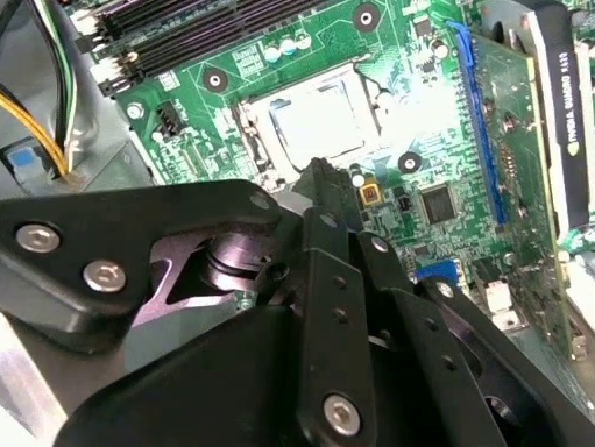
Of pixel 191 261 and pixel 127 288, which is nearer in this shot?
pixel 127 288

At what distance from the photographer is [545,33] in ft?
0.472

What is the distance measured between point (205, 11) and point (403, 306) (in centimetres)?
16.9

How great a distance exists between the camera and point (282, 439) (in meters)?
0.064

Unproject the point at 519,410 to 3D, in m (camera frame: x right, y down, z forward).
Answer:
(0.046, 0.038, 0.095)

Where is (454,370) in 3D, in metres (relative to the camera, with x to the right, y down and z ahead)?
(0.029, 0.027, 0.085)

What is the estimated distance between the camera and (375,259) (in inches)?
4.71

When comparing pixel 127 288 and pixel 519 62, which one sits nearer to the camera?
pixel 127 288

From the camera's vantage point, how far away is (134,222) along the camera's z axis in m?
0.086

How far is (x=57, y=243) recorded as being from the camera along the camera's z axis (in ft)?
0.239

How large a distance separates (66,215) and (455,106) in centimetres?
19.6

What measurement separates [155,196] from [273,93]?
136mm

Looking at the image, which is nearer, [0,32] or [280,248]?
[280,248]

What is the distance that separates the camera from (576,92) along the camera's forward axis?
0.498ft

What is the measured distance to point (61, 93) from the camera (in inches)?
8.48

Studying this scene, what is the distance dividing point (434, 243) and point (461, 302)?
0.152 meters

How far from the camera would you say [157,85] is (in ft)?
0.731
